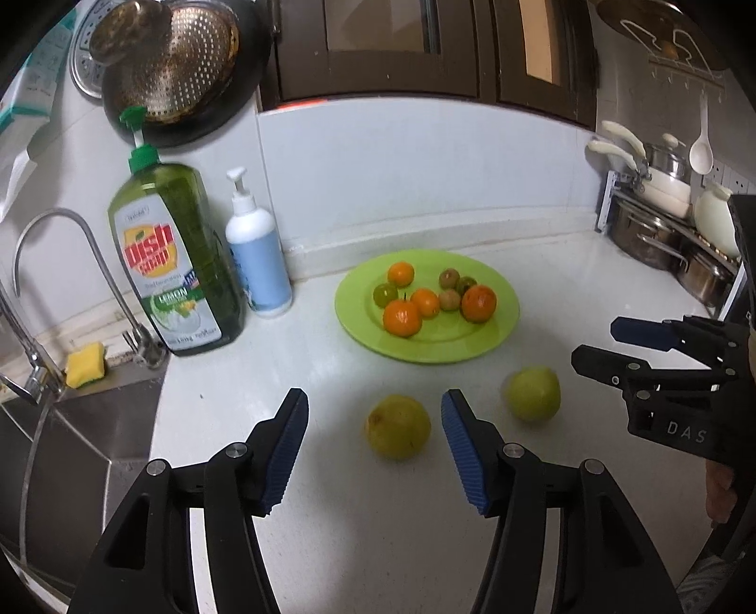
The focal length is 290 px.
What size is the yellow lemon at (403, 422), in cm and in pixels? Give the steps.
Real size ≈ 4.8 cm
Endpoints: (374, 452), (422, 404)
Size in pixels = √((422 - 374)² + (452 - 404)²) = 68 px
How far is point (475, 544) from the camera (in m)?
0.146
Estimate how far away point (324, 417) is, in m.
0.241
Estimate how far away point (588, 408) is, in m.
0.215
